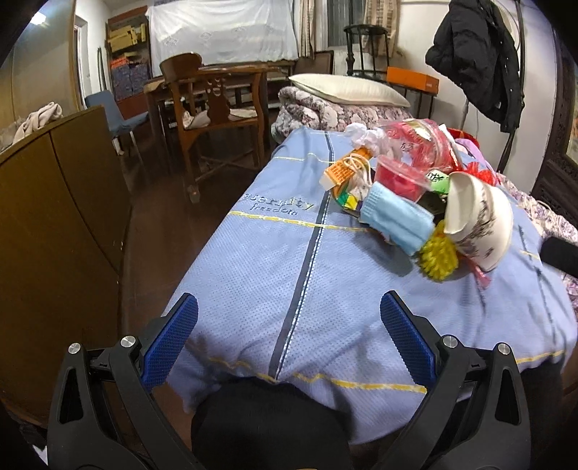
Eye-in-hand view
dist the orange carton seen at (343, 174) to the red plastic cup seen at (397, 177): 68 mm.
dist the broken white bowl seen at (480, 221) to the blue blanket seen at (253, 275): 189 mm.
dist the spot at (151, 231) to the spot at (229, 374): 1066 mm.
dist the blue face mask seen at (393, 221) to the spot at (276, 105): 3304 mm.
dist the wooden chair seen at (216, 109) to the pillow seen at (346, 90): 641 mm.
